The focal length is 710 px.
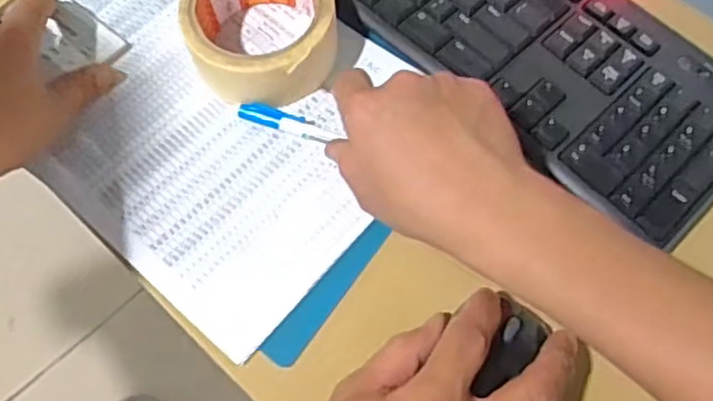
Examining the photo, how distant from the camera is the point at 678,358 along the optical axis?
29.5 centimetres

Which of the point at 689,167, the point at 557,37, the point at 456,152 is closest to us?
the point at 456,152

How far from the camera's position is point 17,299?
1518 mm

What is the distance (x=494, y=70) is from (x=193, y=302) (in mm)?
234

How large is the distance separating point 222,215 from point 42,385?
1.20m

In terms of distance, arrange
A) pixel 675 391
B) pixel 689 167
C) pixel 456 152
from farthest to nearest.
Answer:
pixel 689 167 > pixel 456 152 > pixel 675 391

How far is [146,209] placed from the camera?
0.45 m

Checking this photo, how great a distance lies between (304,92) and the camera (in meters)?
0.47

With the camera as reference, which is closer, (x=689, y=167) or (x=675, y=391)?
(x=675, y=391)

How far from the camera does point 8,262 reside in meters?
1.48

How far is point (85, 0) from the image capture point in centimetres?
50.7

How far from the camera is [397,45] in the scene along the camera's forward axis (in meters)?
0.48

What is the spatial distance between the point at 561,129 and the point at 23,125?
0.31 meters

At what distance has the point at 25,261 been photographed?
1506mm

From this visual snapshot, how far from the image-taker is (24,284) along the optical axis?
1517 mm

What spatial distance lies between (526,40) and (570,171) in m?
0.10

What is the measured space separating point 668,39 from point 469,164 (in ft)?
0.70

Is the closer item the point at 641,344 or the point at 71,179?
the point at 641,344

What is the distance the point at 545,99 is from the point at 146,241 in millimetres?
260

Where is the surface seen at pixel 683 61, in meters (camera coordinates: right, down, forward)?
(0.214, -0.092, 0.452)

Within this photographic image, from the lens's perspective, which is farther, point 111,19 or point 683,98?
point 111,19

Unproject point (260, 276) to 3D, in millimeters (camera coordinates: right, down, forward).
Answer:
(-55, 43, 426)

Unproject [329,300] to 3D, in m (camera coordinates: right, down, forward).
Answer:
(-0.015, 0.056, 0.420)
